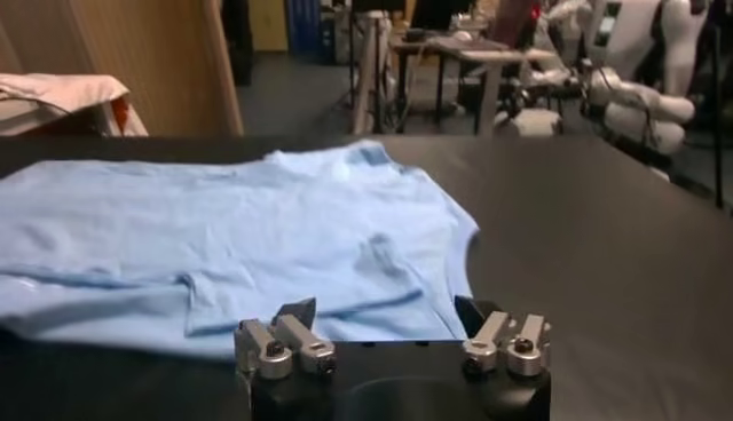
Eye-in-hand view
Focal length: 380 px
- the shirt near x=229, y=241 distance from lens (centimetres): 36
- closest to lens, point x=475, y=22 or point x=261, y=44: point x=475, y=22
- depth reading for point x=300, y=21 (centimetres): 612
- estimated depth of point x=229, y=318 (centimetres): 27
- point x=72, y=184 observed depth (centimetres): 47
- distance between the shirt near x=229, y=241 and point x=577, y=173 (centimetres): 43
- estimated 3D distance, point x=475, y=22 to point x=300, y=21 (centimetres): 407
